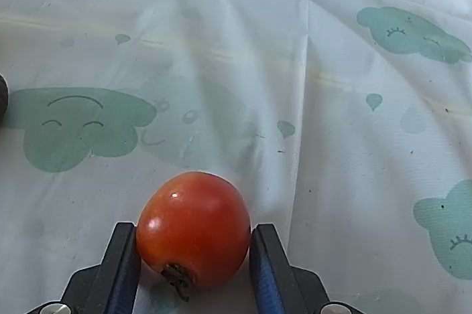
| depth of the red tomato at (192, 229) | 103 millimeters |
| distance camera to the bench at (325, 51) | 189 millimeters |
| the red tomato at (192, 229) physical width | 32 millimeters |
| d(the bench at (325, 51), the red tomato at (192, 229)) | 125 millimeters |
